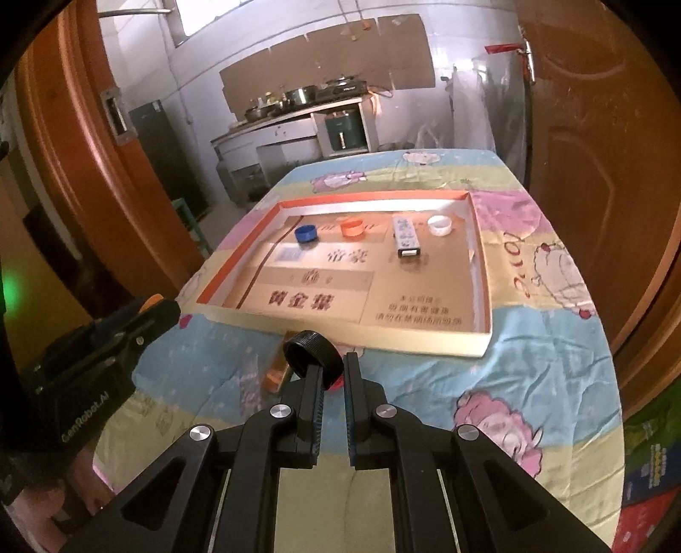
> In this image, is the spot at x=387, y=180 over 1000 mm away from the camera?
Nope.
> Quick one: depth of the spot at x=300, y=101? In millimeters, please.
1435 mm.
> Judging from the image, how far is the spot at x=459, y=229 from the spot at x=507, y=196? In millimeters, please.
149 mm.
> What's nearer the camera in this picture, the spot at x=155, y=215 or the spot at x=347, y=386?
The spot at x=347, y=386.
